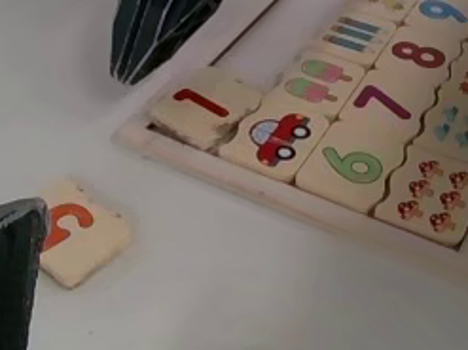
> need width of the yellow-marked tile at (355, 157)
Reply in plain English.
In reality, the yellow-marked tile at (355, 157) is 1.0 inches wide.
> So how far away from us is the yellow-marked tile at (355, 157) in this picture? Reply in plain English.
In camera coordinates, the yellow-marked tile at (355, 157) has a depth of 10.0 inches.
